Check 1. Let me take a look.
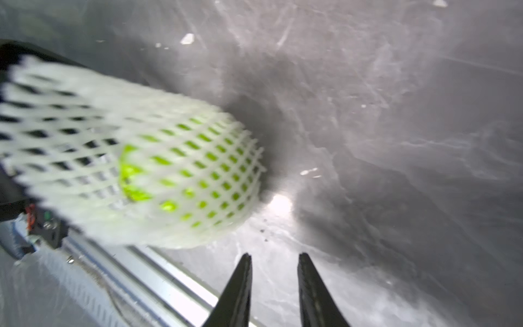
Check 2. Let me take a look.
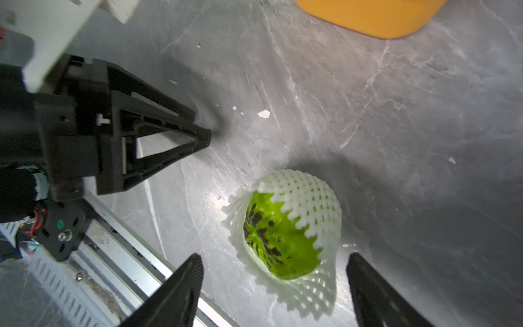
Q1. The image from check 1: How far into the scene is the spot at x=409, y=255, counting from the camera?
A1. 111 mm

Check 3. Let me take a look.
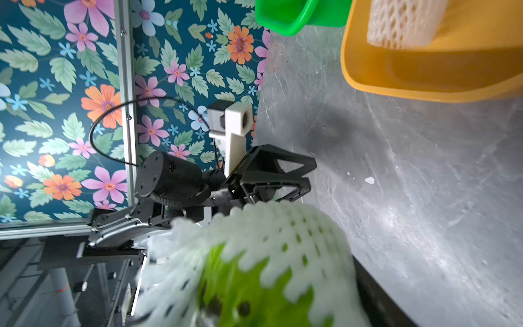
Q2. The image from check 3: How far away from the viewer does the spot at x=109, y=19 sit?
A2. 476 mm

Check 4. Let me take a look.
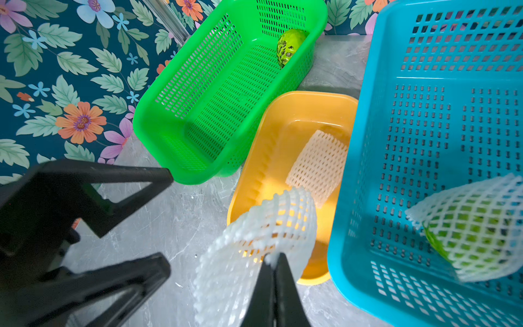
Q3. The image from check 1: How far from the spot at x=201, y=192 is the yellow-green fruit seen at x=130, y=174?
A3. 30 mm

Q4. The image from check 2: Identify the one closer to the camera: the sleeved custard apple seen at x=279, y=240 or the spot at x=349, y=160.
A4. the sleeved custard apple seen at x=279, y=240

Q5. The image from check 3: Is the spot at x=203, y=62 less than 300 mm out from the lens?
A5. no

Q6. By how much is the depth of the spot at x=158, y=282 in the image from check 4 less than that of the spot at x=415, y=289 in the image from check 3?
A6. 83 mm

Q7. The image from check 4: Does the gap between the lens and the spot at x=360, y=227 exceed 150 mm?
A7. yes

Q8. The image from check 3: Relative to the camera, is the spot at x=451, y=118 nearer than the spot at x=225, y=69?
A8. yes

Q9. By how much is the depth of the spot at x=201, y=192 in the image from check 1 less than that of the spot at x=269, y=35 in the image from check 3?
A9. 542 mm

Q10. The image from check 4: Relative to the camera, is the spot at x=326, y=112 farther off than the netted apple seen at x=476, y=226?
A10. yes

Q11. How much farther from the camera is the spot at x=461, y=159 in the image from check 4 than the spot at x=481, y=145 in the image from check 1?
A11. 154 mm

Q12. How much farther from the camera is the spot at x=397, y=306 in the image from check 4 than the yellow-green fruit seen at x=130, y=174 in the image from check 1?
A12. 73 mm

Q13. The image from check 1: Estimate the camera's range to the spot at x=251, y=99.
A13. 141 mm

